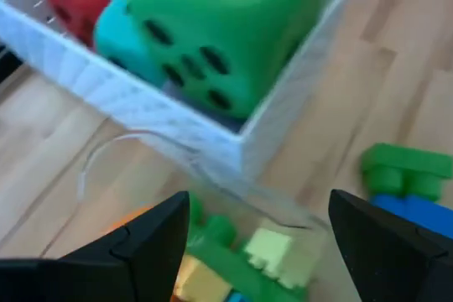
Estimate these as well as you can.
Does the white basket seen at column 18, row 20 have to be shifted right or left in the frame to come in line with the gripper?
1. left
2. right
Answer: 2.
would moving the gripper left put more distance between it and the small blue plastic brick seen at column 438, row 218?
1. No
2. Yes
Answer: 2.
Vertical direction only, in the image: which way is the small blue plastic brick seen at column 438, row 218 from the white basket seen at column 18, row 20, up or down?
1. down
2. up
Answer: 1.
If the gripper moves 6cm straight forward, do its fingertips undershoot the position level with the white basket seen at column 18, row 20?
1. No
2. Yes
Answer: 2.
